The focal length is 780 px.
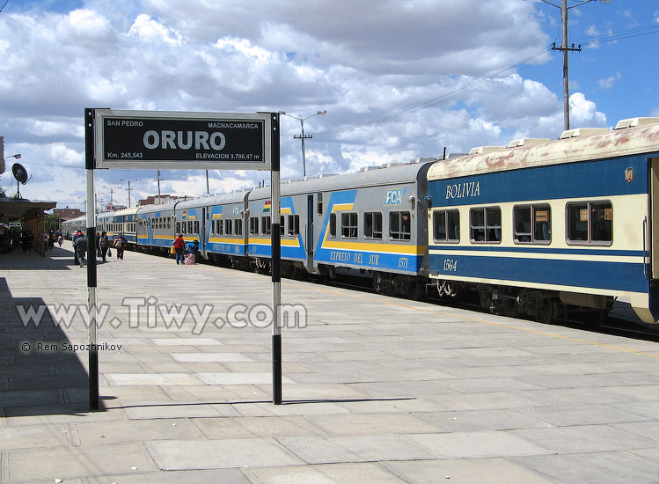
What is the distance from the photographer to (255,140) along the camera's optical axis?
8.05m

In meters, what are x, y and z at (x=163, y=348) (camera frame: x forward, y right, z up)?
(11.75, -2.51, -1.61)

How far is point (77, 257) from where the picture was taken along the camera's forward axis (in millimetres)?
38562

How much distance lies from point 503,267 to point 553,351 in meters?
4.07

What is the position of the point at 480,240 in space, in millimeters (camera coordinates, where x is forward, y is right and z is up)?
(16516, 3209, 28)

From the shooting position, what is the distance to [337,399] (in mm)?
8453

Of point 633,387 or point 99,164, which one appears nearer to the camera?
point 99,164

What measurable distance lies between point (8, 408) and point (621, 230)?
9.41 metres

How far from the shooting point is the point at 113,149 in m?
7.69

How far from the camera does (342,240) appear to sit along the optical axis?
23219 mm

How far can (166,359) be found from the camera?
10820mm

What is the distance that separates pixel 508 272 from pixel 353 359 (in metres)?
5.55

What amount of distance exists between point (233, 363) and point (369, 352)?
86.5 inches

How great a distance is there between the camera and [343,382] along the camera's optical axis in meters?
9.45

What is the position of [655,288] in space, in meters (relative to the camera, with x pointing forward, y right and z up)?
(12.03, 5.03, -0.71)

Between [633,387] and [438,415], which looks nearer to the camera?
[438,415]

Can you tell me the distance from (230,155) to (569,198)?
7.79 m

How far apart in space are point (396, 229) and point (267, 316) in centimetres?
490

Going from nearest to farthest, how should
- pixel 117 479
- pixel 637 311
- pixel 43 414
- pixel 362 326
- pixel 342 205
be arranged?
pixel 117 479, pixel 43 414, pixel 637 311, pixel 362 326, pixel 342 205

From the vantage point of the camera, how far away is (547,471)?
5.90 m

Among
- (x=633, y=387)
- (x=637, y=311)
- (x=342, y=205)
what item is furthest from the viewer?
(x=342, y=205)

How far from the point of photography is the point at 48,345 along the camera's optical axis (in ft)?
38.3

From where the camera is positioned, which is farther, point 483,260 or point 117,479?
point 483,260
